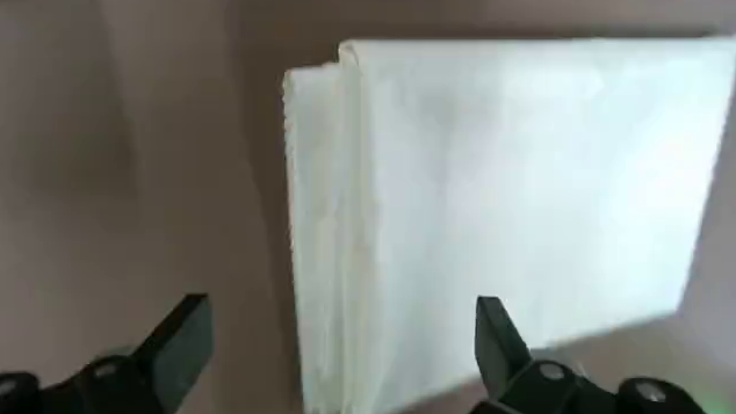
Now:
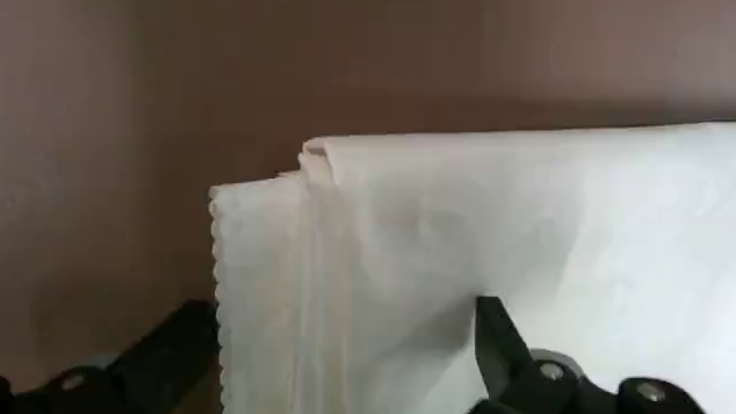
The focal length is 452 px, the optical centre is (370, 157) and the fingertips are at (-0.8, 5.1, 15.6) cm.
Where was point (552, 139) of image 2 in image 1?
[494, 47]
